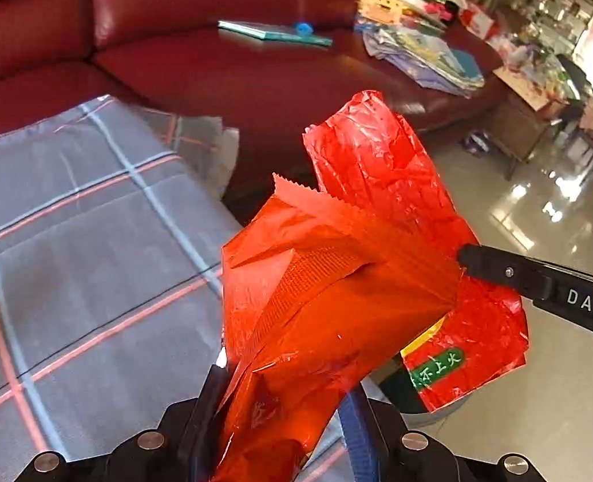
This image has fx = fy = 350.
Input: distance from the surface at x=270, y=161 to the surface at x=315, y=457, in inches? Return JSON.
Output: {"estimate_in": 19.1}
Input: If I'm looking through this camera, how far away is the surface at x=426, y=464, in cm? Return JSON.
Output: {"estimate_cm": 6.2}
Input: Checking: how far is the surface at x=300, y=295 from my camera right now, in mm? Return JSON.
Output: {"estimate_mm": 84}
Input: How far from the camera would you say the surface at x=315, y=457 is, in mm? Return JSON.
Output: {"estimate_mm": 197}
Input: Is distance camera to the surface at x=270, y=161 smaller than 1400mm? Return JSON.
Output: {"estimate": true}
